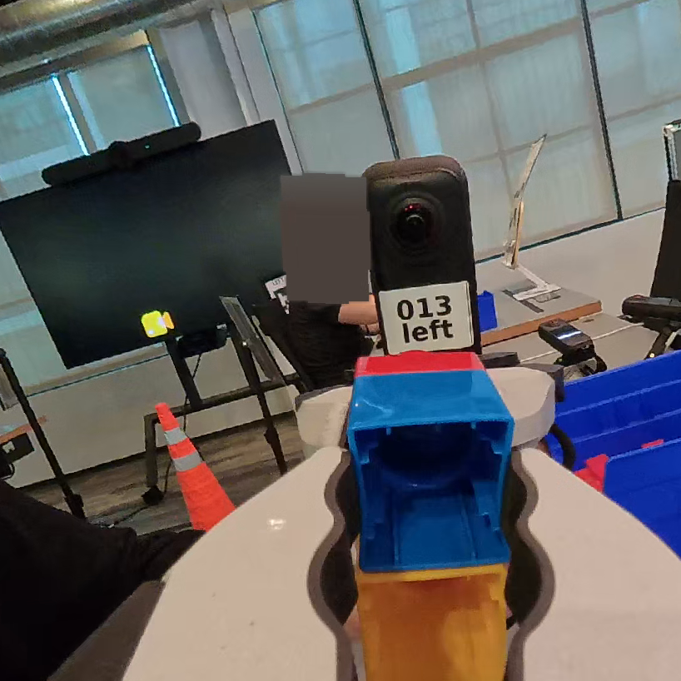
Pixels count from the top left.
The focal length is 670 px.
- depth to the spot at <610, 95> (feet): 17.0
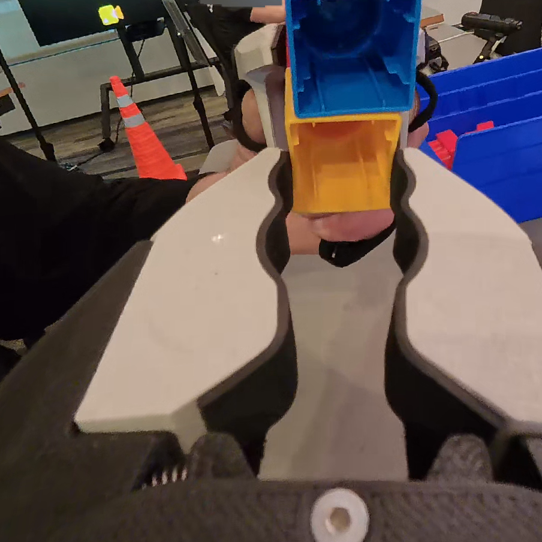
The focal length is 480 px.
- depth to the spot at <63, 516> (feet): 0.2
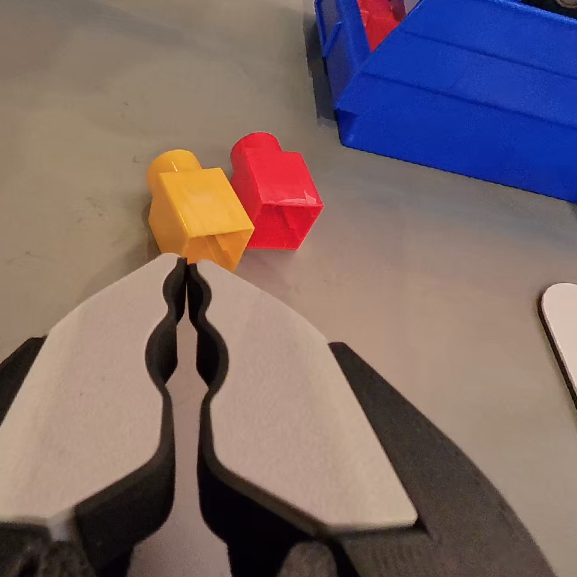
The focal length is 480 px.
- depth to the spot at <552, 262> (feet): 1.1
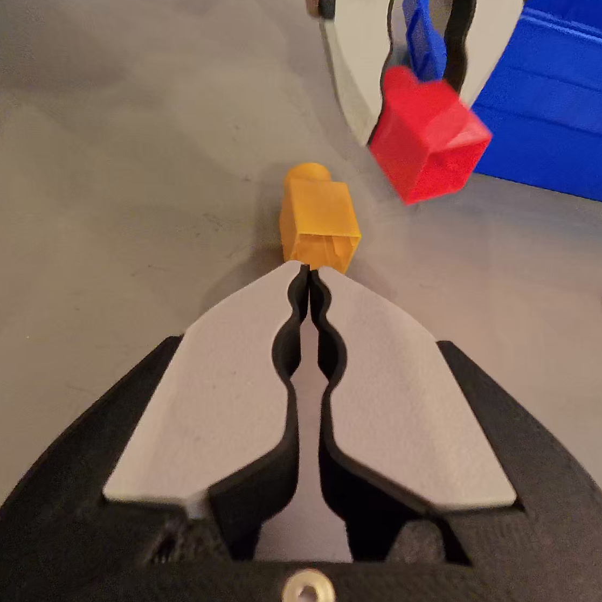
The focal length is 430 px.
- depth to the spot at <478, 490> (feet): 0.2
